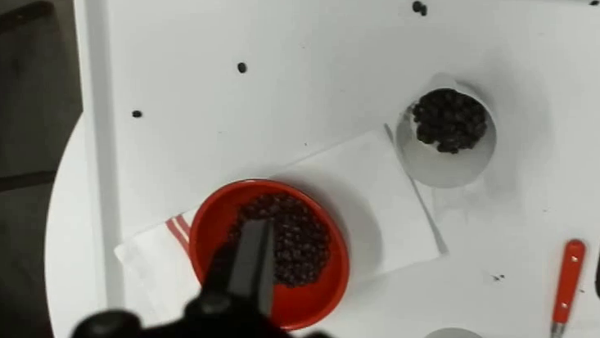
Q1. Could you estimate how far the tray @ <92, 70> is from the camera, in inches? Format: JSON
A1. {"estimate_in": 24.3}

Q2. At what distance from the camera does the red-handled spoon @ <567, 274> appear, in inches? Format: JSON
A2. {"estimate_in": 22.1}

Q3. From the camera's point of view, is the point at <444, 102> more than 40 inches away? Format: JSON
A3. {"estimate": false}

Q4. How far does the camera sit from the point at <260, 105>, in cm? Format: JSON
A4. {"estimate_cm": 59.9}

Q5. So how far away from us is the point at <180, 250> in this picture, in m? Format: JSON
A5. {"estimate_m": 0.679}

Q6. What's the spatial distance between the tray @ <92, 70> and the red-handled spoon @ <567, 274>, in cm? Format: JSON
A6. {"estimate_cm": 50.9}

